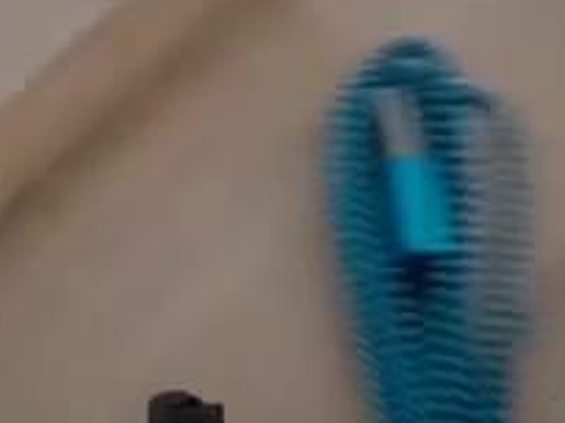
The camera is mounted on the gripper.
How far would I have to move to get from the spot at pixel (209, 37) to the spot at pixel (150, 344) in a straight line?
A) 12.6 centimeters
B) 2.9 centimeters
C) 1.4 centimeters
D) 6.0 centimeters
D
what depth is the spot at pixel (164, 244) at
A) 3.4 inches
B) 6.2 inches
B
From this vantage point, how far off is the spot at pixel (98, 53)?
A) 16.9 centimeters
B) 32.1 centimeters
A
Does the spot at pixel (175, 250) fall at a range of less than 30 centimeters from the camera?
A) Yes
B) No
A
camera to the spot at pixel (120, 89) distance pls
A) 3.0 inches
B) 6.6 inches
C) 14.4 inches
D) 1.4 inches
B
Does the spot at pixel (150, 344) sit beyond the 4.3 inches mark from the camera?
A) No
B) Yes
B
